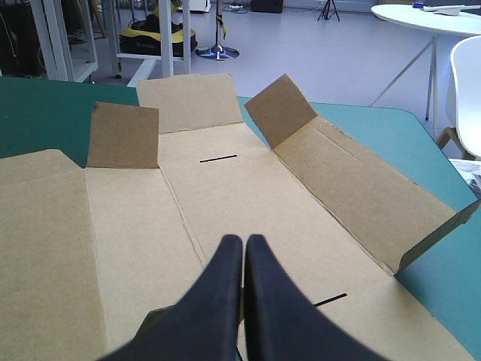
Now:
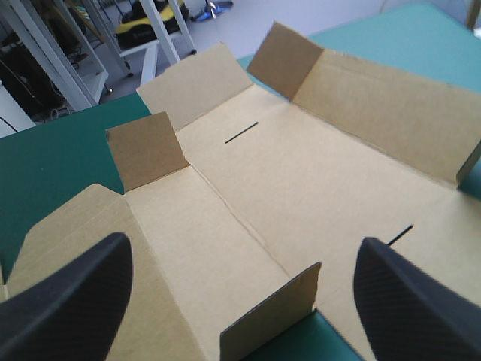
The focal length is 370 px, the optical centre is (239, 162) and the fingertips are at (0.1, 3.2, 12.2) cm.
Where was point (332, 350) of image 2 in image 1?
out of view
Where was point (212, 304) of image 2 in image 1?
[133, 299]
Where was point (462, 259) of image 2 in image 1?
[379, 339]
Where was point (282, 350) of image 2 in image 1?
out of view
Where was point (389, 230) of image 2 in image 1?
[324, 291]
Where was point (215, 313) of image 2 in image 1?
[133, 308]
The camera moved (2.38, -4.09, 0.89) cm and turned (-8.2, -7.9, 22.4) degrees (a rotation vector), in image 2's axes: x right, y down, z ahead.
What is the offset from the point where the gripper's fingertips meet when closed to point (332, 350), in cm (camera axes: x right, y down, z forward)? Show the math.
In image 1: out of view, so can't triangulate
Estimated depth: about 29.1 cm
Right of the camera: about 7.2 cm
Down from the camera: about 14.6 cm
Offset = (right, down, depth) - fingertips = (7.2, 14.6, 29.1) - (0.1, 3.2, 12.2) = (7.1, 11.4, 16.9) cm
Between the fingers? no
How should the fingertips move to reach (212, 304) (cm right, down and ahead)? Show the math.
In image 1: (133, 299)
Lens distortion: small
With the camera's turn undone = (133, 299) rotated by (8.2, 7.9, -22.4) degrees = (235, 259)
Parallax in y = 259 - 304 = -45 px
Pixels from centre = 259 - 162 = 97 px
Depth = (focal length * move down - pixels from centre * move ahead) / parallax = (370 * (-4.09) - 97 * 0.89) / (-45) = (-1513.3 - 86.33) / (-45) = -1599.63 / (-45) = 35.5 cm
Right of the camera = (x - centre x) * depth / focal length = (212 - 239) * 35.5 / 370 = -2.6 cm
Down from the camera = (y - centre y) * depth / focal length = (304 - 162) * 35.5 / 370 = 13.6 cm
Offset = (right, down, depth) - fingertips = (-2.6, 13.6, 35.5) - (0.1, 3.2, 12.2) = (-2.7, 10.4, 23.3) cm
Between the fingers? no
